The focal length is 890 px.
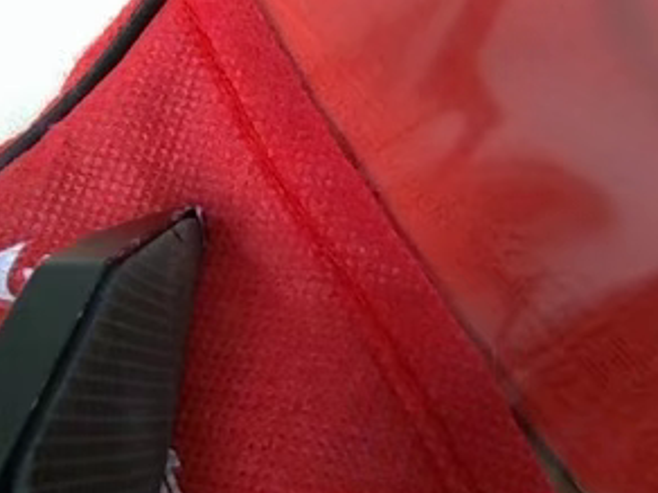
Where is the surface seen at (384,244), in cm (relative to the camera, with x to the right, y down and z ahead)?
(0.6, 0.0, 10.1)

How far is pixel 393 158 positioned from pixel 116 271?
0.132 ft

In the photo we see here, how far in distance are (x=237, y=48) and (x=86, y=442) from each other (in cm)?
5.5

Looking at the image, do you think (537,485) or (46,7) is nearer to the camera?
(537,485)

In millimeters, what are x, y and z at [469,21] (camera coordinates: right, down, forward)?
(18, -29, 110)

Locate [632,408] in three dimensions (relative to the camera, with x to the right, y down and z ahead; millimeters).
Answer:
(32, 17, 94)

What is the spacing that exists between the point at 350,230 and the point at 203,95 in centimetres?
2.5

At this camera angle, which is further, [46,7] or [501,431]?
[46,7]

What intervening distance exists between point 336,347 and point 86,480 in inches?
1.33

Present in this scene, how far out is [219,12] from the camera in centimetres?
11.3

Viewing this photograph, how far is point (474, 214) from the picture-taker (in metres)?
0.103

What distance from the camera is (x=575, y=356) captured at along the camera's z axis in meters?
0.096

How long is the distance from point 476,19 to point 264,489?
2.41 inches

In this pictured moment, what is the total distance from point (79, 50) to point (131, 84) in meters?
0.019

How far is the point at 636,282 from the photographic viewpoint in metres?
0.098

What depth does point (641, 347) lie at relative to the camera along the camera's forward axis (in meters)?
0.096

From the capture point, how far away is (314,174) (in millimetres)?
105

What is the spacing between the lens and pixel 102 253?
0.080 meters

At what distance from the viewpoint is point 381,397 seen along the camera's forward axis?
9.7 centimetres

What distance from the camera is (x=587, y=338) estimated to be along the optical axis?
9.7 cm
